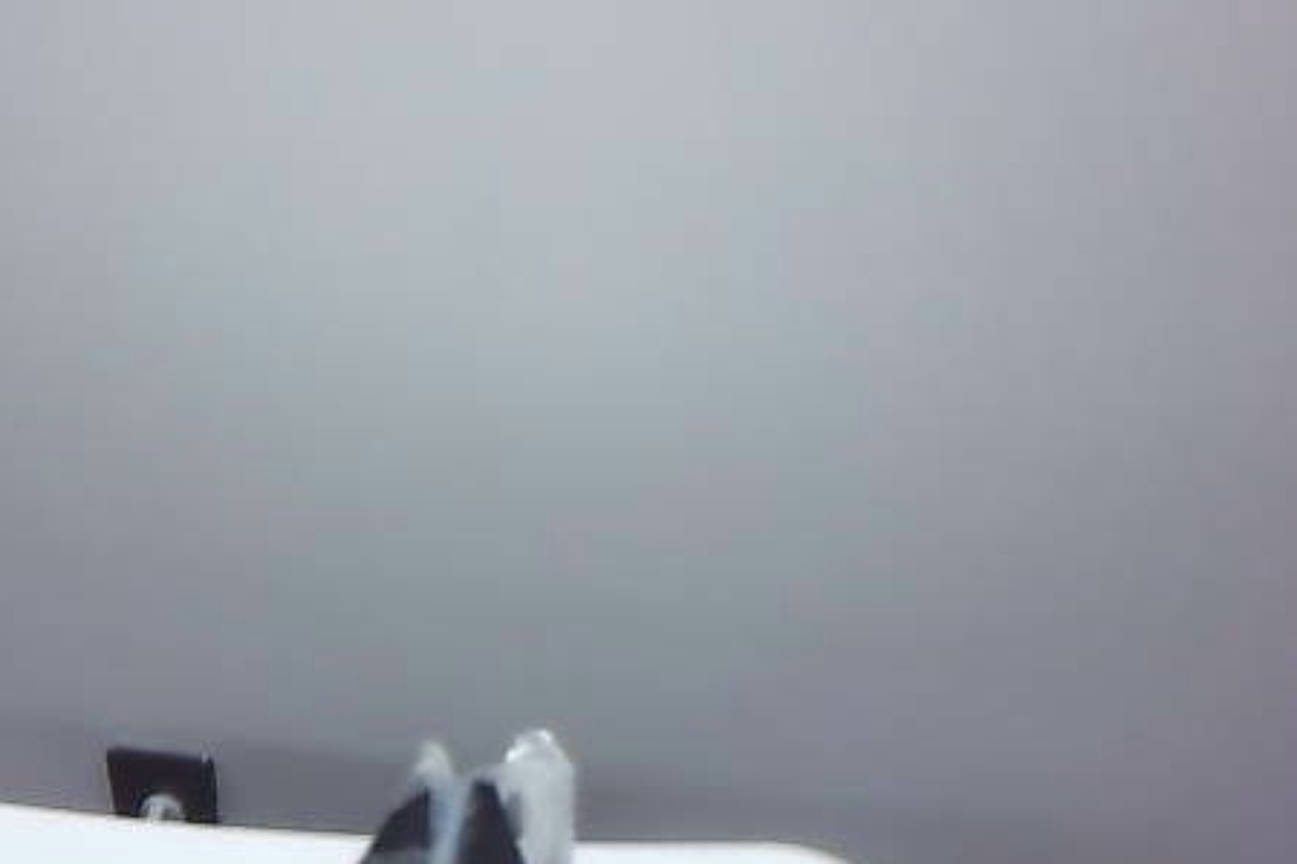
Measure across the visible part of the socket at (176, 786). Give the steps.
Physical size ≈ 9.2 cm
Opposite edges: (109, 780), (218, 790)
Apparent size = √((218 - 109)² + (790 - 780)²) = 109 px
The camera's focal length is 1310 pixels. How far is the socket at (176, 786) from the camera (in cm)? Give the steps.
Depth = focal length × physical size / apparent size = 1310 × 9.2 / 109 = 110.6 cm
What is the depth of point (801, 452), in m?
0.86
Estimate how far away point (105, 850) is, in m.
0.58
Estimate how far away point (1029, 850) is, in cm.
92.2
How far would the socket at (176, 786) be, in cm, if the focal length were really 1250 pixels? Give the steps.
Depth = focal length × physical size / apparent size = 1250 × 9.2 / 109 = 105.5 cm
